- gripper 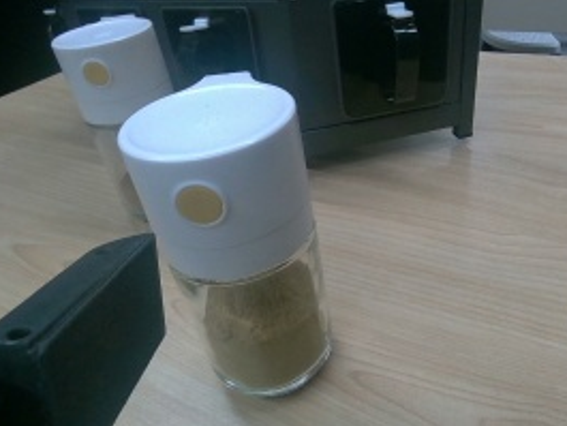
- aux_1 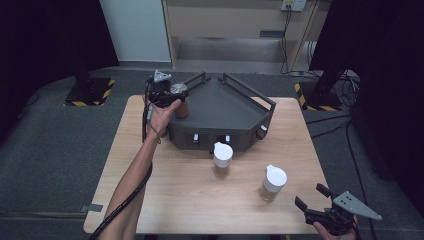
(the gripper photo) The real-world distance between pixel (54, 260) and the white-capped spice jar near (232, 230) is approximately 23.7 centimetres.
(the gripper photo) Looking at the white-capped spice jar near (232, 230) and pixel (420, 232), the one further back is pixel (420, 232).
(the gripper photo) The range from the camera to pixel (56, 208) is 40.9 centimetres.
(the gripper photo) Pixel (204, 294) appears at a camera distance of 17.4 centimetres.
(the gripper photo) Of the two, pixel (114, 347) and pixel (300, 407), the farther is pixel (300, 407).
